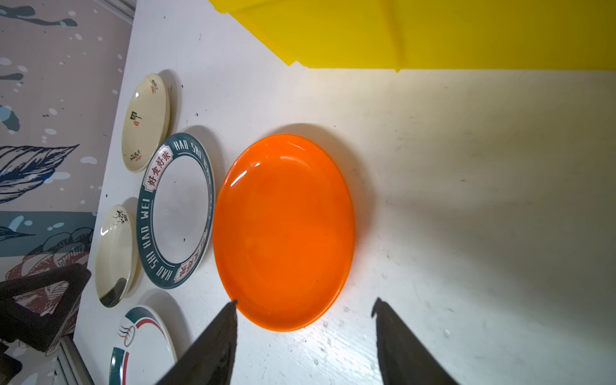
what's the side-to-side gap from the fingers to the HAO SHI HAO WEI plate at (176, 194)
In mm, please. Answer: left by 180
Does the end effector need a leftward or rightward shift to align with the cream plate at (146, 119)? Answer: left
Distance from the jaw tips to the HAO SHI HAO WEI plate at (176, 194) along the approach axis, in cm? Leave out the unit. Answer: 19.9
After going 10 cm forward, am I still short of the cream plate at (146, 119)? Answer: Yes.
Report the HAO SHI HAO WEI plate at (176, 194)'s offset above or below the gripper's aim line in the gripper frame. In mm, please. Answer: down by 50
